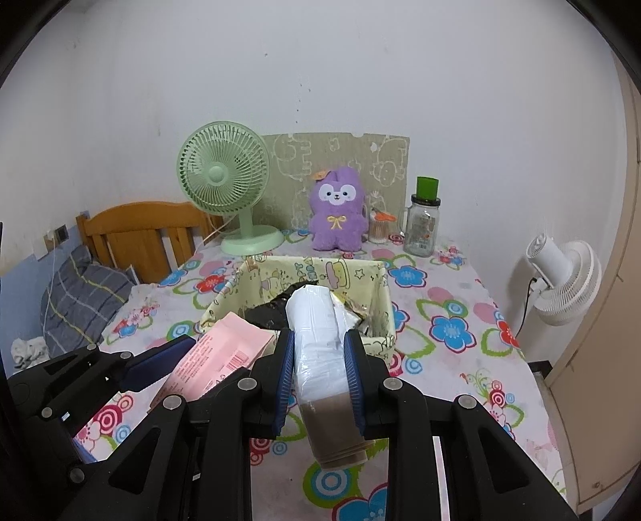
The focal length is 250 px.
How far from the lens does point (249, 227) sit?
2.030 feet

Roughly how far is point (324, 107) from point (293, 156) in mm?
164

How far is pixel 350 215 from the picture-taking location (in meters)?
0.566

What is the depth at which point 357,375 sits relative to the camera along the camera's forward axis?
0.084 meters

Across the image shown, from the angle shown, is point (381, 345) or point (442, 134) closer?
point (381, 345)

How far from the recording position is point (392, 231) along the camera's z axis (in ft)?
2.051

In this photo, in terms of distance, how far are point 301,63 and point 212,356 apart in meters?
0.705

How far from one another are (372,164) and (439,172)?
0.190m

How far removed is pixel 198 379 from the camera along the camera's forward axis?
0.120 m

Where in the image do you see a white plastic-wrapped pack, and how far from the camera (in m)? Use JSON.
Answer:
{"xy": [318, 332], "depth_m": 0.120}

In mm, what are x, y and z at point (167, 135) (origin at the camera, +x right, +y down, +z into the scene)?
(-503, -463, 612)

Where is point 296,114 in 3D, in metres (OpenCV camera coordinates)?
(-0.060, -0.432, 0.561)

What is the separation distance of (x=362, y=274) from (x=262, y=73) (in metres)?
0.618

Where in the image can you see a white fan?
(564,276)

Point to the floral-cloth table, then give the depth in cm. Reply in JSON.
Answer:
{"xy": [453, 332], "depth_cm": 33.6}

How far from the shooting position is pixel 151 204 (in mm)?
715

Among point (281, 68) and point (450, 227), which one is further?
point (450, 227)

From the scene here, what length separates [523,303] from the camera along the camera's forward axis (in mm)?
573

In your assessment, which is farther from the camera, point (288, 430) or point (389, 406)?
point (288, 430)

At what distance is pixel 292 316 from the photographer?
127 millimetres
